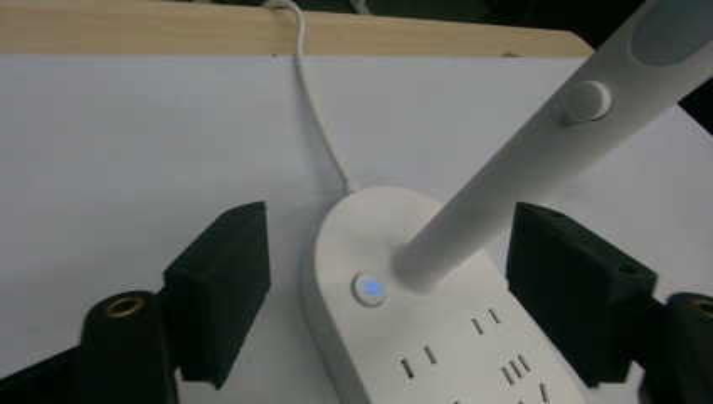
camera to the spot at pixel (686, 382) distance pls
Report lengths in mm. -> 54 mm
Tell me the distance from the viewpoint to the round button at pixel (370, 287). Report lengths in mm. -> 161 mm
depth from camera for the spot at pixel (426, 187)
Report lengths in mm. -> 258 mm
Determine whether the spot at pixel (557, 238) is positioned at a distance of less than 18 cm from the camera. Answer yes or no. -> yes
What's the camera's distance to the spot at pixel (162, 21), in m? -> 0.279 m
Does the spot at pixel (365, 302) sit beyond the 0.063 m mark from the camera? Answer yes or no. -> yes
